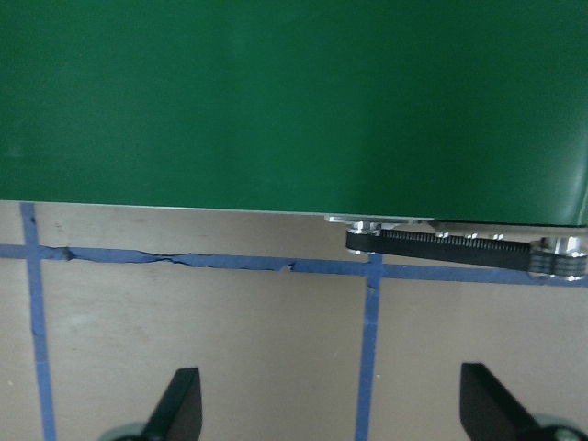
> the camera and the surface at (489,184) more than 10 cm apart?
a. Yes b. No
a. Yes
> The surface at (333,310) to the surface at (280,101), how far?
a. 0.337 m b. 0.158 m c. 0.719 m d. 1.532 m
b. 0.158 m
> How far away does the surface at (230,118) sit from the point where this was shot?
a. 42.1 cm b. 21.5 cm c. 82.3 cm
b. 21.5 cm
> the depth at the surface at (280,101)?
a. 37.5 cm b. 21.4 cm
b. 21.4 cm
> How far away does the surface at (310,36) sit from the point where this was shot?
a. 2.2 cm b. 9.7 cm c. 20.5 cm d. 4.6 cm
c. 20.5 cm
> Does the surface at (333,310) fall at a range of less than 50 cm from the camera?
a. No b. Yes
b. Yes
